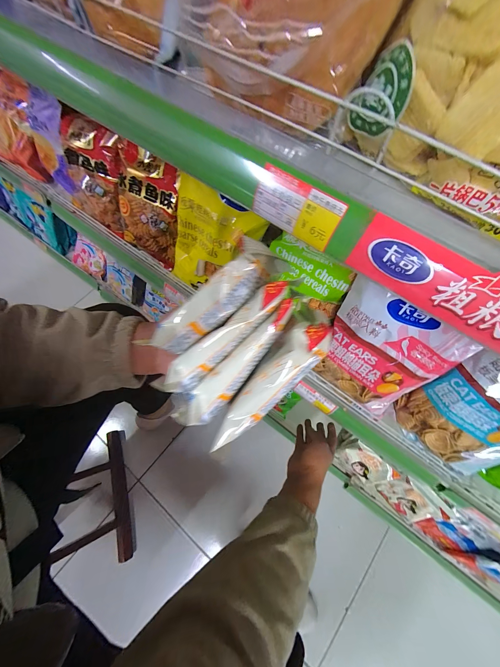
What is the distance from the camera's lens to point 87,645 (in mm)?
325

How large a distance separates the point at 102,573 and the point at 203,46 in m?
0.942

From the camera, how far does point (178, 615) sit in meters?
0.242

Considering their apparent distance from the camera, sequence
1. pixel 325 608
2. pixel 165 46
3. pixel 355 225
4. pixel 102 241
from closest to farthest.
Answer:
pixel 355 225, pixel 165 46, pixel 102 241, pixel 325 608

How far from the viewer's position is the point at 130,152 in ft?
1.231

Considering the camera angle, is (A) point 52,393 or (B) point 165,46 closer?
(B) point 165,46

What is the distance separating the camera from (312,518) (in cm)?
33.7

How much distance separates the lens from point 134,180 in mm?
386

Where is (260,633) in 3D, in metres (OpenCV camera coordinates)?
(0.010, 0.274, 0.223)

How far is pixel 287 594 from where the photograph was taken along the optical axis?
0.253 m

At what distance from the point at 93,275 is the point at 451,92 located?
87.2cm

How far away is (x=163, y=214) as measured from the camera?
39.7cm

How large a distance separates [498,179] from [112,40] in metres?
0.302

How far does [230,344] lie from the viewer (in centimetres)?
17.1

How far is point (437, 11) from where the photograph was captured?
4.46 inches

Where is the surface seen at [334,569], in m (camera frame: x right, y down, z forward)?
(0.209, 0.587, 0.607)

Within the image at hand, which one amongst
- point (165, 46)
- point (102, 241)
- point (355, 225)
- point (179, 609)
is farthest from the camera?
point (102, 241)

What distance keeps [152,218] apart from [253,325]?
338mm

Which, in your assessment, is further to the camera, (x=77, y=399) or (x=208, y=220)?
(x=208, y=220)

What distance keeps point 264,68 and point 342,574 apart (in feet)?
2.979

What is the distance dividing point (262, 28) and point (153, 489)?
86.5 centimetres

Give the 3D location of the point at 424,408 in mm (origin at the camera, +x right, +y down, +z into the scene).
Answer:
(227, 98, 318)
